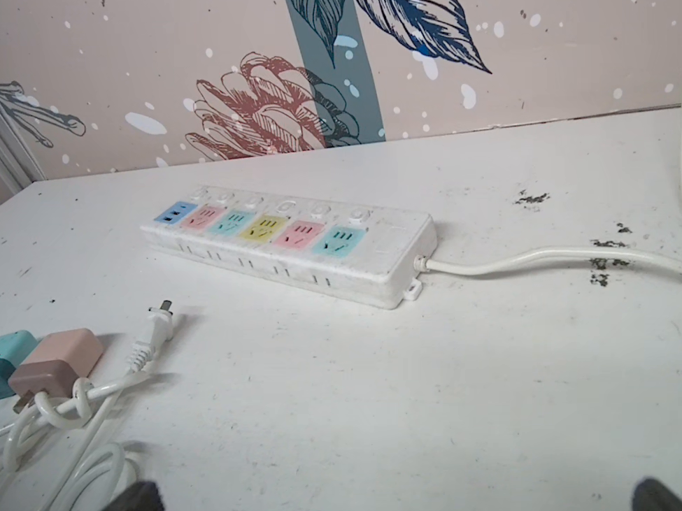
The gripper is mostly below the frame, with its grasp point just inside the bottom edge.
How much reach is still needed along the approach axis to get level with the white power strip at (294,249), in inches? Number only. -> 10.7
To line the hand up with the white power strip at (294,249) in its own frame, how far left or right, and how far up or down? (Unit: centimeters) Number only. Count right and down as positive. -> [-7.7, 9.3]
